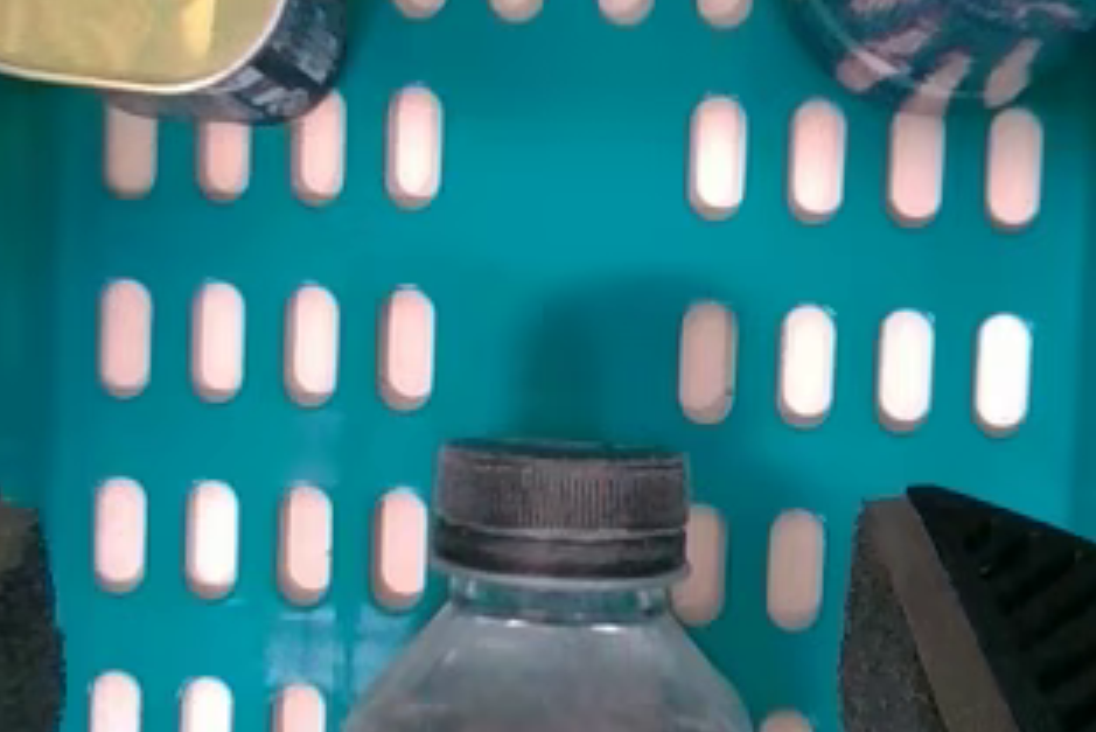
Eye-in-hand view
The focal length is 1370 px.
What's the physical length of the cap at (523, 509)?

1.5 inches

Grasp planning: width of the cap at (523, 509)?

0.7 inches

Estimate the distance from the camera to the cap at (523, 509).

7.8 inches

